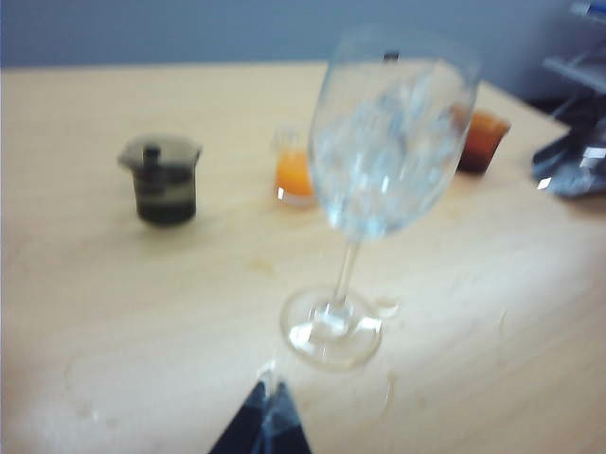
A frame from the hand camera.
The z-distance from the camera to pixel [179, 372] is 26.9 centimetres.
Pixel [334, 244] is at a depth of 38.9 centimetres.
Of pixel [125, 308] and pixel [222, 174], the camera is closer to pixel [125, 308].
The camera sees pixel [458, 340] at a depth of 32.0 centimetres.
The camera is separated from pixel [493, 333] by 33.1 centimetres.
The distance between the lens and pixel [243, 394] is 26.3 centimetres.
